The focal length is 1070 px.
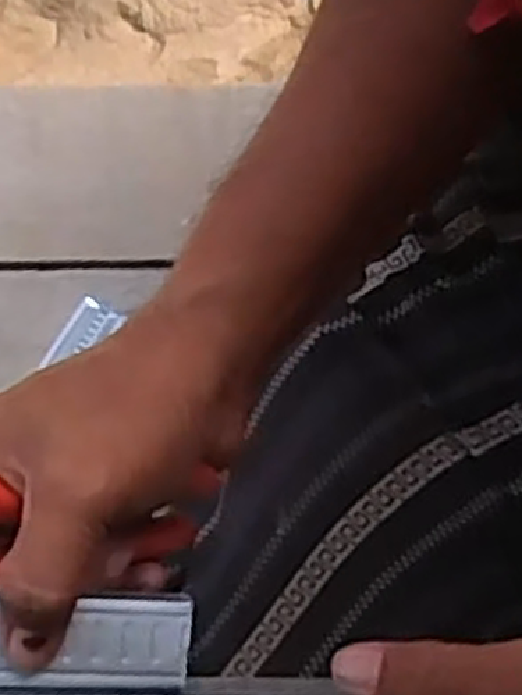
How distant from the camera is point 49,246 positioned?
64.0cm

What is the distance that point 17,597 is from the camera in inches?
13.58

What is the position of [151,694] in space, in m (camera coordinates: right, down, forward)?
(-0.037, 0.118, 0.376)

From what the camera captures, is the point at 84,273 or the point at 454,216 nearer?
the point at 454,216

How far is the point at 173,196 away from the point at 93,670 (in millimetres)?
328

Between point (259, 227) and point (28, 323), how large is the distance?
0.958 ft

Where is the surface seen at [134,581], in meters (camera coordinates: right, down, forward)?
(-0.047, 0.087, 0.409)

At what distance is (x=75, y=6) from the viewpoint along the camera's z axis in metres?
2.356

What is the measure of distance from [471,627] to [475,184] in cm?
21.3

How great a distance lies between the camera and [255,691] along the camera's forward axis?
393 millimetres

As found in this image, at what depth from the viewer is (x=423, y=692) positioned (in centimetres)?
36.7

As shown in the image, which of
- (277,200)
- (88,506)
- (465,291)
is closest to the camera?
(88,506)

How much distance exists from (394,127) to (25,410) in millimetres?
181

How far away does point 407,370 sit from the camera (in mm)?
503

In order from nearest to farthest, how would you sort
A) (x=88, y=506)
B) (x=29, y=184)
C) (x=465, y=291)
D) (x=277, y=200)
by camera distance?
(x=88, y=506), (x=277, y=200), (x=465, y=291), (x=29, y=184)

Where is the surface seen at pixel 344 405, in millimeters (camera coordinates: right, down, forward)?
(40, 27, 515)

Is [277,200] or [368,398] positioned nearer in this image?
[277,200]

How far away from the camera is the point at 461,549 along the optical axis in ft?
1.662

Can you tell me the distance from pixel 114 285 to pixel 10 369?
79 millimetres

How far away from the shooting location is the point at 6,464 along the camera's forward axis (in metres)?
0.367

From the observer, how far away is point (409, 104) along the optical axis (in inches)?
16.67

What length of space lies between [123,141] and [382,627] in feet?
1.033

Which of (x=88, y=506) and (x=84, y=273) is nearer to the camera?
(x=88, y=506)
